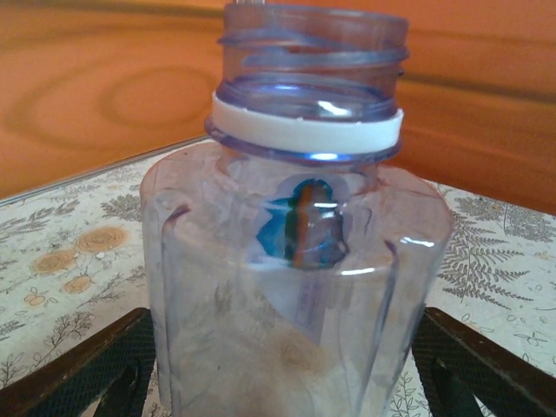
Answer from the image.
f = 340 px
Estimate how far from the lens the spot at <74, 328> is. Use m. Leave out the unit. 0.212
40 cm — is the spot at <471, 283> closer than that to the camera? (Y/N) Y
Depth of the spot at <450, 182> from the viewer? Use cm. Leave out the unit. 49.5
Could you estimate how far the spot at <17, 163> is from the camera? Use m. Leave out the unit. 0.375
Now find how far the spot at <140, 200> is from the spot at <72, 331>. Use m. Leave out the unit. 0.173
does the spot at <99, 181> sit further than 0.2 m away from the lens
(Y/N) Y
